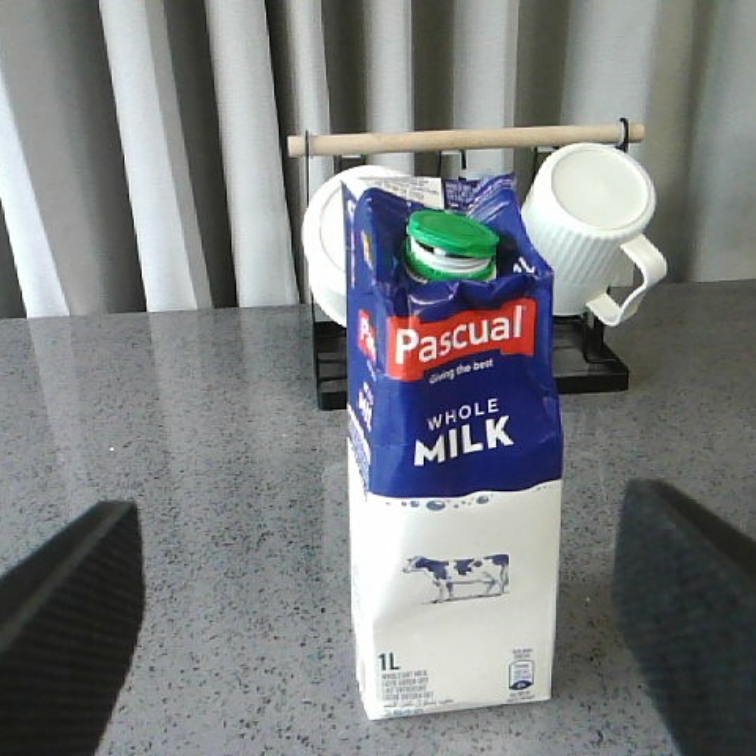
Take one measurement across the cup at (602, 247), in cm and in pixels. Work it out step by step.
Physical size ≈ 11.8 cm
Edges: (569, 145), (626, 317)
Apparent size = sqrt((626 - 569)^2 + (317 - 145)^2) = 181 px
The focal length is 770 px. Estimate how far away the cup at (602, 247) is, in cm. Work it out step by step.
Distance = focal length * physical size / apparent size = 770 * 11.8 / 181 = 50.2 cm
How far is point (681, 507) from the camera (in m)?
0.102
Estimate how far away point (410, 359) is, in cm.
23.7
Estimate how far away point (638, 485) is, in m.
0.111
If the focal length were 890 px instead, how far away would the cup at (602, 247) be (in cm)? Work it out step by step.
Distance = focal length * physical size / apparent size = 890 * 11.8 / 181 = 58.0 cm
